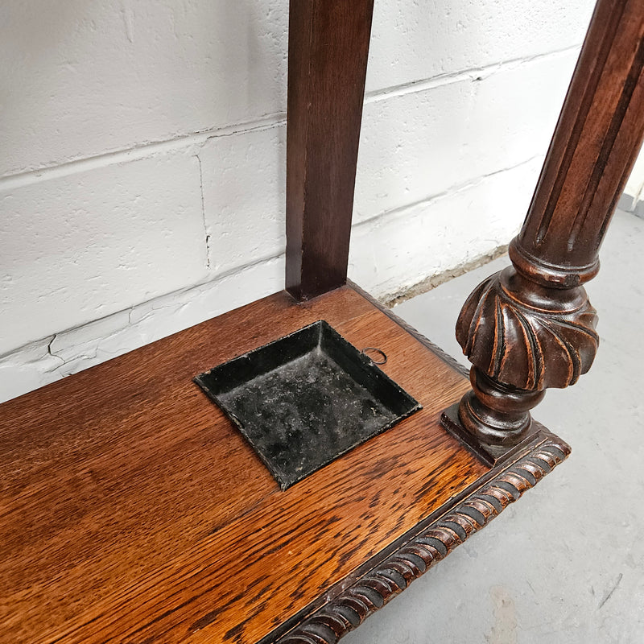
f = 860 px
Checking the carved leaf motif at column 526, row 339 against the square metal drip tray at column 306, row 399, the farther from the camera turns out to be the square metal drip tray.
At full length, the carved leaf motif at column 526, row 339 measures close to 0.118 m.
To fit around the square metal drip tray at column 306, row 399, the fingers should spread 0.162 m.
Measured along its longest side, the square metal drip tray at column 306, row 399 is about 0.229 m.
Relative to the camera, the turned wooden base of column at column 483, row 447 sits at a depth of 0.835 m.
